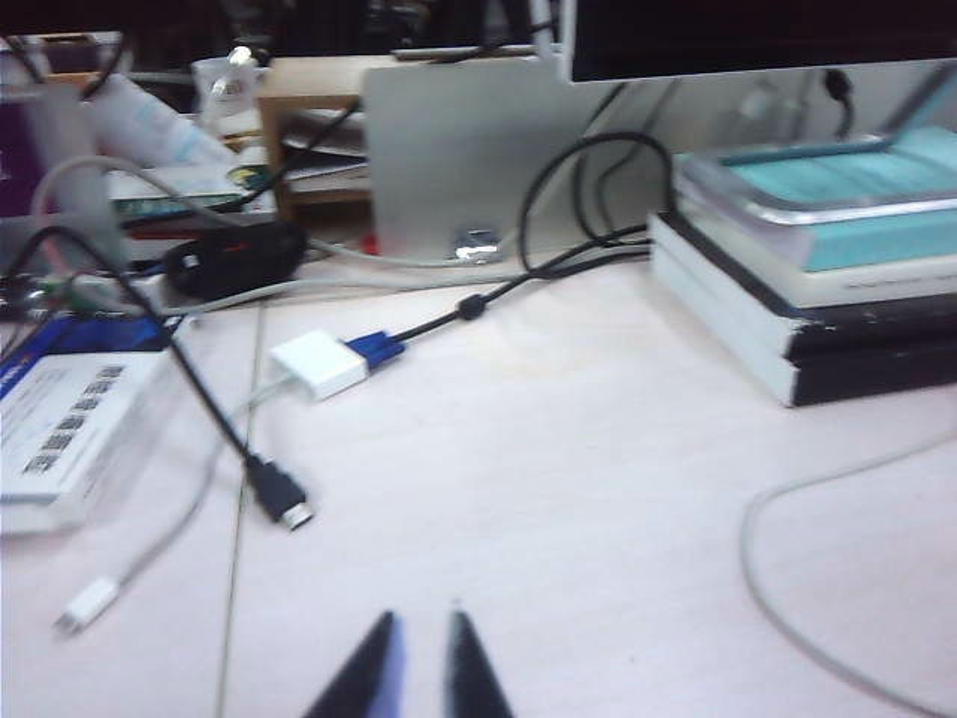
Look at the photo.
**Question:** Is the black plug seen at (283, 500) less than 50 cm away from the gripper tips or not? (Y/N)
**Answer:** Y

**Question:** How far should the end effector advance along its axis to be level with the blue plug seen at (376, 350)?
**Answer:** About 0.338 m along the axis.

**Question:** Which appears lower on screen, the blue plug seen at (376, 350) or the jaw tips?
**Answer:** The jaw tips are lower in the photo.

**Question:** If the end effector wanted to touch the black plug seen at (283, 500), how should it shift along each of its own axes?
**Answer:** Go 0.097 m left, 0.147 m down and 0.199 m forward.

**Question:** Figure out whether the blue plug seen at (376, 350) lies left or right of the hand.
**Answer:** Should be left.

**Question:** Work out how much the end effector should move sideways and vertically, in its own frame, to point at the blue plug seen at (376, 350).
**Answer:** To line the gripper up with the blue plug seen at (376, 350) in its own frame, it should move 0.072 m left and 0.136 m down.

